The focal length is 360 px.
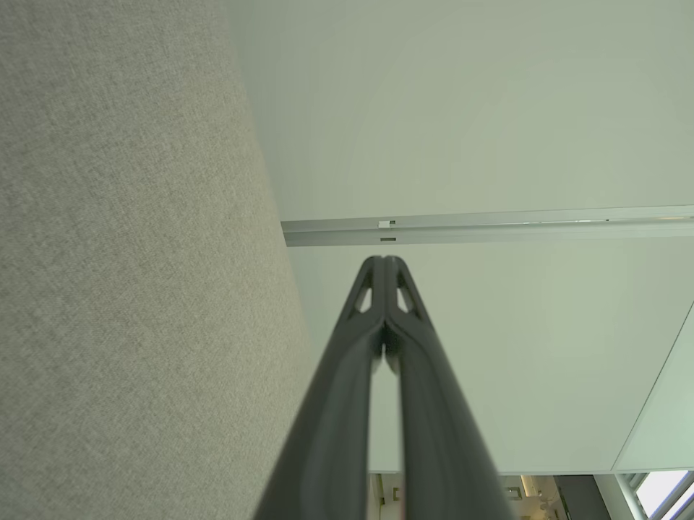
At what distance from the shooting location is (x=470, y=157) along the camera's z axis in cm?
63.9

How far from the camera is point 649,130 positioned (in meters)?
0.56

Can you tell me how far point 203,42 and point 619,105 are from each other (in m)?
0.65

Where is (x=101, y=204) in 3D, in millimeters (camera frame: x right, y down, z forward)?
(-116, -26, 169)

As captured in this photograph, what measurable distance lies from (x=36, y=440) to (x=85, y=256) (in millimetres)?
77

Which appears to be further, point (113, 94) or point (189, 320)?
point (189, 320)

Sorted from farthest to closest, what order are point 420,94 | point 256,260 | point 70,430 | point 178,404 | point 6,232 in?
point 420,94, point 256,260, point 178,404, point 70,430, point 6,232

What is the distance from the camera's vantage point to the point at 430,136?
2.068ft

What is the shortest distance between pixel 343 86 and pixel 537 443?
3.675 feet

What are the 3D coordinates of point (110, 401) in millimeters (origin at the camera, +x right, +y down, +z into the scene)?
(-114, 69, 175)

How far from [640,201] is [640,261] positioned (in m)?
0.14

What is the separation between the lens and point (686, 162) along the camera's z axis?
1.876ft

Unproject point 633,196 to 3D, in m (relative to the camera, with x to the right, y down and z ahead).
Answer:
(0.547, -0.120, 0.624)

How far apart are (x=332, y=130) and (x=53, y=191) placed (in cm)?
55.2

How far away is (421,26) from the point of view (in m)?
0.54

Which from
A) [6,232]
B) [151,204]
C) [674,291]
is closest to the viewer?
[6,232]

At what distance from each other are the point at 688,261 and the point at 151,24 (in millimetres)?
970

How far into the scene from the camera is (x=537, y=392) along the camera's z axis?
920 millimetres

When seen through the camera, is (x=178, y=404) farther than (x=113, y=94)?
Yes

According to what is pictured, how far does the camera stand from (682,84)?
0.51 m

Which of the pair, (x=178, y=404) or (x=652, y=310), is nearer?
(x=178, y=404)

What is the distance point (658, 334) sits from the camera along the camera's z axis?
30.62 inches

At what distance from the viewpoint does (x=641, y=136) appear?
0.57 meters
